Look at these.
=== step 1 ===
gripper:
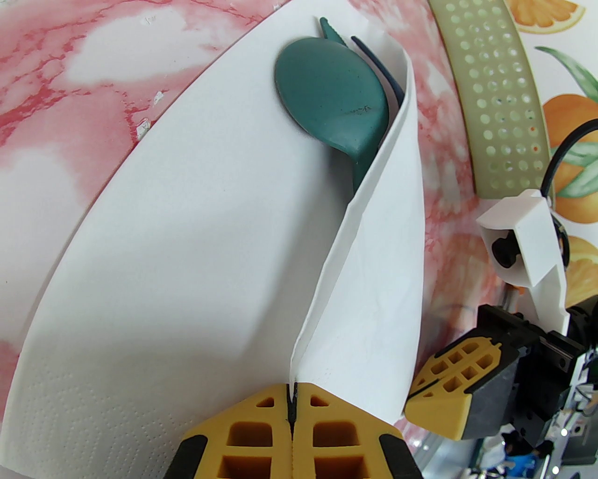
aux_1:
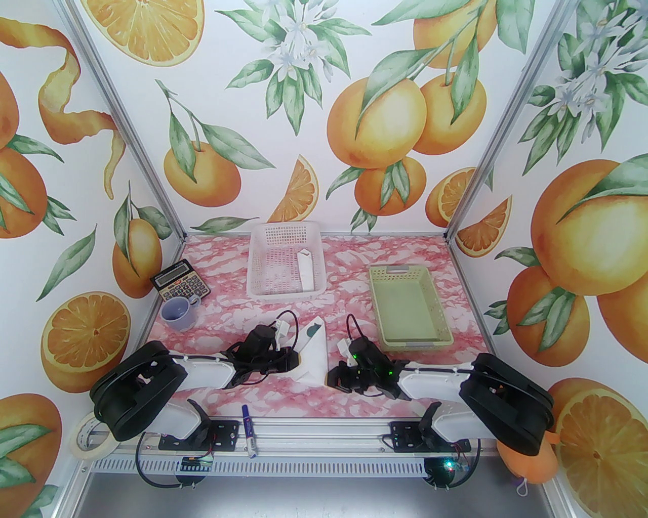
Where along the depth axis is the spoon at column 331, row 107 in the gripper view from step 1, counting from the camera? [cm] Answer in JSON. {"value_cm": 9.1}
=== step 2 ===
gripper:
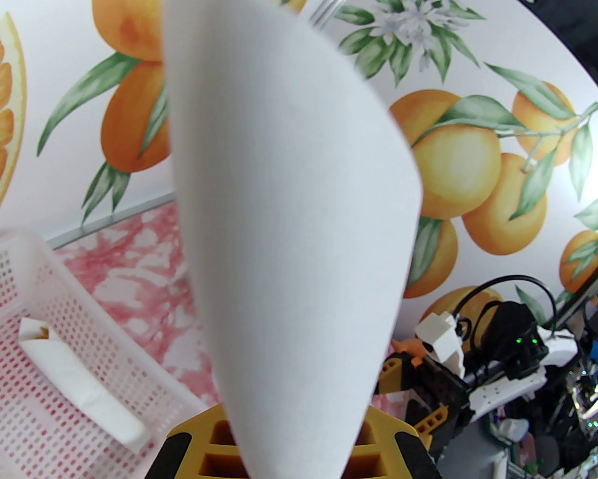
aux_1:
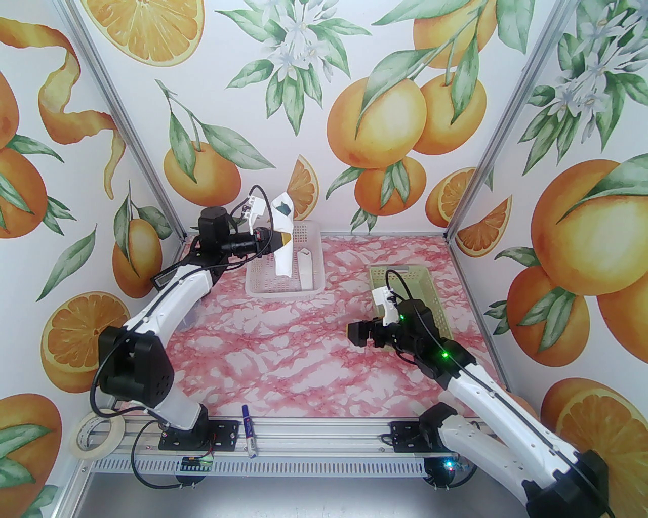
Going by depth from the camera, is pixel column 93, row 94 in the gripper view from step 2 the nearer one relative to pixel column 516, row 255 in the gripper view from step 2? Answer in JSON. {"value": true}
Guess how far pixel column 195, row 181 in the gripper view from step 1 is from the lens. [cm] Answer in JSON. {"value_cm": 7.4}
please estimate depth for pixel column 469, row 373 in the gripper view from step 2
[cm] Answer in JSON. {"value_cm": 32.7}
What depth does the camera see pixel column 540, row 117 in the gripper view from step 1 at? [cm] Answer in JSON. {"value_cm": 18.2}
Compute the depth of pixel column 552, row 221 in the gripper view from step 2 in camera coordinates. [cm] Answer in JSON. {"value_cm": 56.8}
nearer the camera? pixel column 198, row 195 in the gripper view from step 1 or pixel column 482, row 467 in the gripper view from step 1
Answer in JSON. {"value": "pixel column 198, row 195 in the gripper view from step 1"}
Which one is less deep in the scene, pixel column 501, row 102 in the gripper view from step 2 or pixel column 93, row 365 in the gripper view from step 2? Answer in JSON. {"value": "pixel column 93, row 365 in the gripper view from step 2"}
